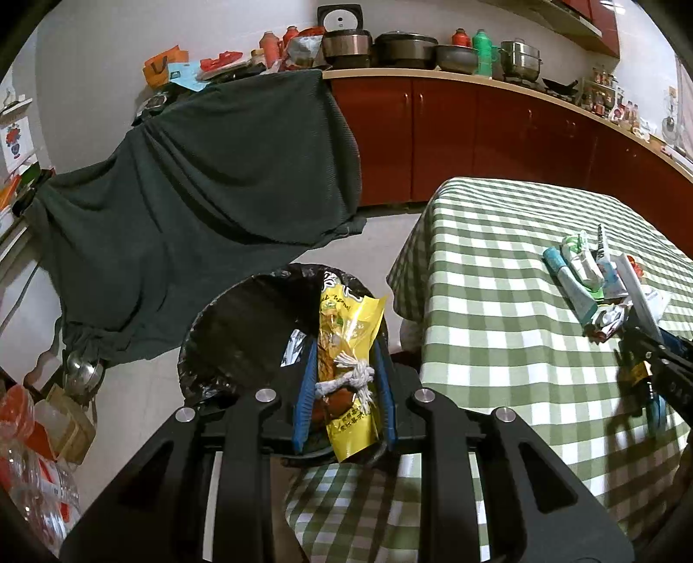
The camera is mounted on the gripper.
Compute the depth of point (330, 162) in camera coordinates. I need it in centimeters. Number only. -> 111
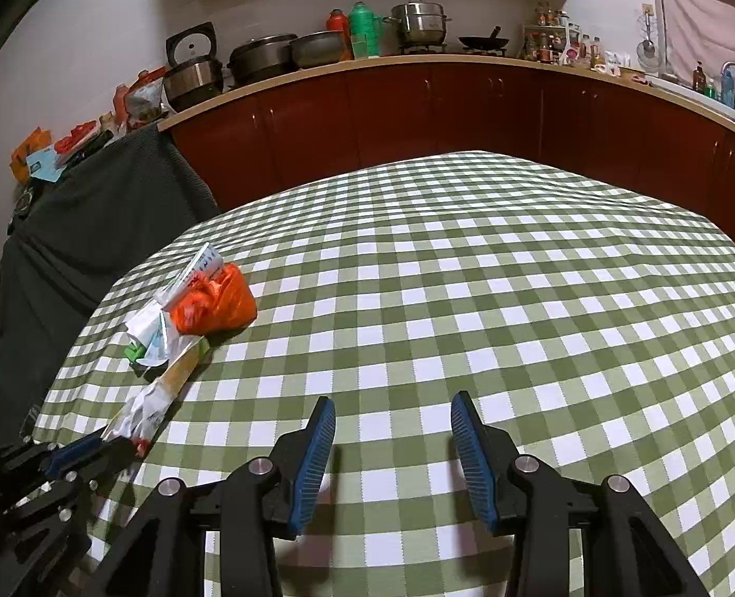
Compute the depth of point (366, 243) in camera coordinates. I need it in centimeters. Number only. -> 25
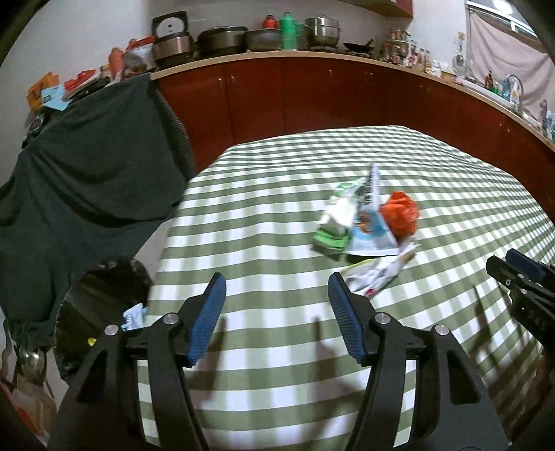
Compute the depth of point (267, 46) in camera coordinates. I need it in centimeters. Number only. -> 92
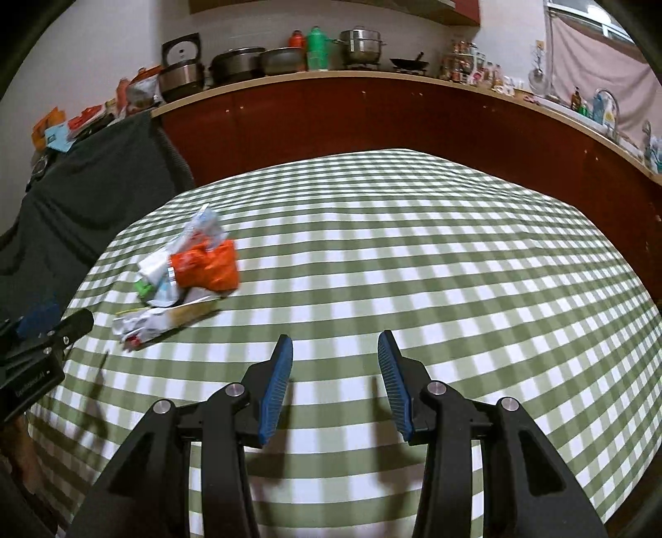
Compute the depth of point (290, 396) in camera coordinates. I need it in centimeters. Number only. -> 13
